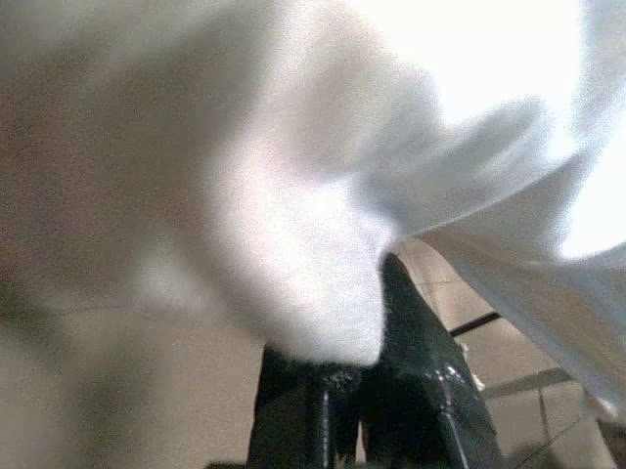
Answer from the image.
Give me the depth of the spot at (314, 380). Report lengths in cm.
Approximately 5.7 cm
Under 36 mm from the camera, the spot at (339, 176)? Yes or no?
No
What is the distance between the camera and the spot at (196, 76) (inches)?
Approximately 2.3 in
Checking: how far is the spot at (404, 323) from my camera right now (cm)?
Approximately 6.5 cm
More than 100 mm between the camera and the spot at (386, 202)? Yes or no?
No
